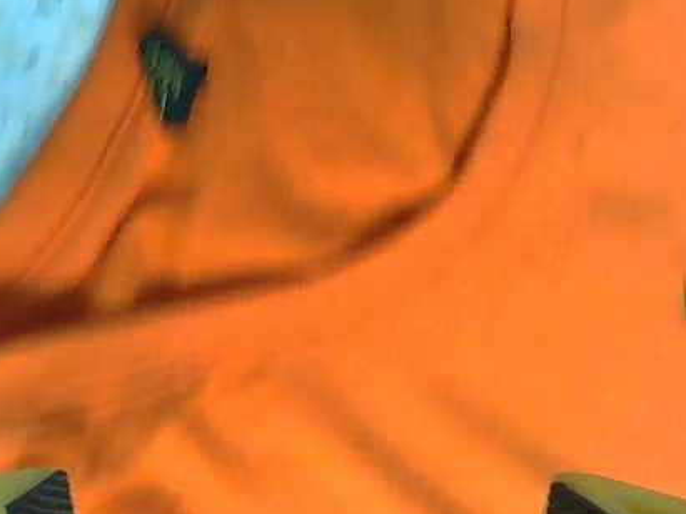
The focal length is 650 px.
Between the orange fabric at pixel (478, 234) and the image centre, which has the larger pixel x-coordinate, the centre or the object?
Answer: the object
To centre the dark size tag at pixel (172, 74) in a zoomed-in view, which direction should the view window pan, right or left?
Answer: left
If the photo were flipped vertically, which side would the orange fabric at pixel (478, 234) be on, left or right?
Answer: right
